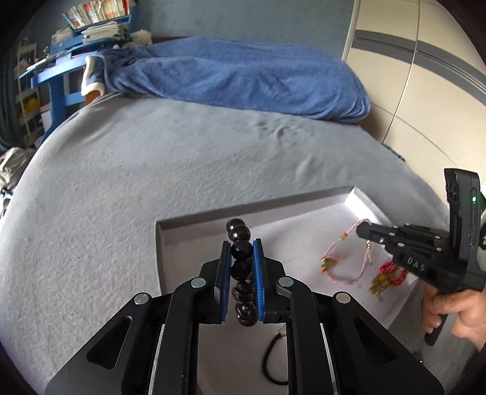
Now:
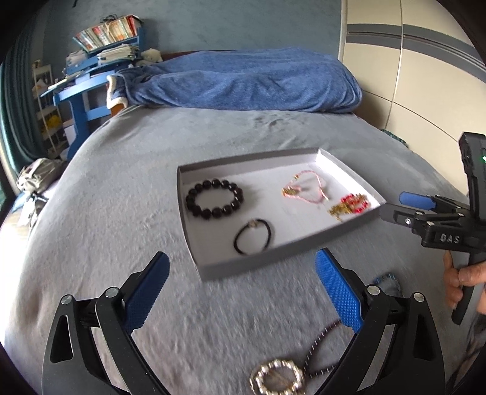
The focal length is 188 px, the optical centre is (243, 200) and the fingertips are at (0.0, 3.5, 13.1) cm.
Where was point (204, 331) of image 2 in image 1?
out of view
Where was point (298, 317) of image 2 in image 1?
out of view
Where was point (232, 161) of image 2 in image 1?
[243, 211]
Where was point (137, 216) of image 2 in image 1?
[100, 305]
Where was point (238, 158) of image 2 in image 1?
[252, 207]
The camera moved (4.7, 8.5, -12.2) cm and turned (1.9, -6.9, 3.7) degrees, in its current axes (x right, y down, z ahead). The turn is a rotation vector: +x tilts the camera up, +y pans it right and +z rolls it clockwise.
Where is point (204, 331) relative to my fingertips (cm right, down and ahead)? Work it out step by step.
Same point in image 1: out of view, so can't triangulate
Depth ≈ 14.1 cm
Right of the camera ≈ -3.5 cm
Down from the camera ≈ 12.1 cm
Offset = (right, down, depth) - fingertips = (-3.5, 12.1, 14.1) - (0.0, 3.5, 13.1) = (-3.5, 8.6, 1.0) cm
Between the fingers? no
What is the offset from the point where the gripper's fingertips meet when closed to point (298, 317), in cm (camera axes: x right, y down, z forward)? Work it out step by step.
Same point in image 1: out of view, so can't triangulate
Depth ≈ 15.3 cm
Right of the camera ≈ 5.5 cm
Down from the camera ≈ 11.5 cm
Offset = (right, down, depth) - fingertips = (5.5, 11.5, 15.3) - (0.0, 3.5, 13.1) = (5.5, 8.0, 2.2) cm
Between the fingers? no
